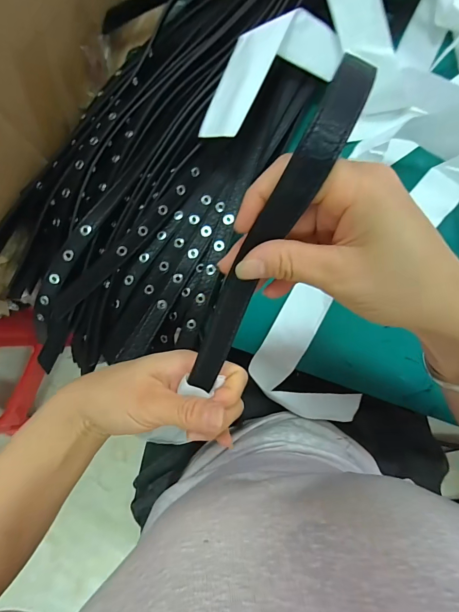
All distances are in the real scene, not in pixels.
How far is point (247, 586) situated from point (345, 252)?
0.613ft

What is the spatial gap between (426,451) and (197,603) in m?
0.36

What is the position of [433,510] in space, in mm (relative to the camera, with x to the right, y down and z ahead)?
(139, 139, 236)

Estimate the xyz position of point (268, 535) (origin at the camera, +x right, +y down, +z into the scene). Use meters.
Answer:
(0.025, 0.144, 0.218)

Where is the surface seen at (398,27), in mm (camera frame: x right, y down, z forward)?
(205, -338, 420)

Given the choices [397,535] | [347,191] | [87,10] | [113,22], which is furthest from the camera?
[113,22]

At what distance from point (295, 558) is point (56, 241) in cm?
35.1

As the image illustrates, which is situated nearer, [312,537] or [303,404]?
[312,537]

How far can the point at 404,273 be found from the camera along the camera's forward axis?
15.8cm

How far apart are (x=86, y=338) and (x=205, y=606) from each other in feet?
0.92

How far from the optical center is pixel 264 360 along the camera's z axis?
393 mm

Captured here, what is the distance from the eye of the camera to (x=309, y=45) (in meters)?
0.37

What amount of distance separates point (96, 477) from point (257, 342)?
0.90 meters

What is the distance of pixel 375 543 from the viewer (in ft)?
0.69

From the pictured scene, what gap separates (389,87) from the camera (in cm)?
38.1

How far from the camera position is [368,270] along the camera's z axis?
6.44 inches

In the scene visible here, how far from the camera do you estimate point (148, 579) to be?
8.15 inches

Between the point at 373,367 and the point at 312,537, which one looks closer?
the point at 312,537

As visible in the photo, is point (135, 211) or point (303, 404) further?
point (303, 404)

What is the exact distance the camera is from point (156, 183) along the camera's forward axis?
14.24 inches

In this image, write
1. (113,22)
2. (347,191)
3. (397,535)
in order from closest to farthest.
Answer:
(347,191), (397,535), (113,22)

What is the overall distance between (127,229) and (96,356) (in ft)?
0.48

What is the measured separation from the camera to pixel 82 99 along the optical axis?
398 mm
